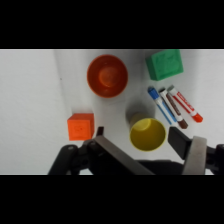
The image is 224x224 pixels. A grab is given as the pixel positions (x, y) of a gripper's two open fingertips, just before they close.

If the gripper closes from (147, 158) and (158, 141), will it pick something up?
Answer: No

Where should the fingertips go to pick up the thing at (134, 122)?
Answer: [[127, 136], [160, 120]]

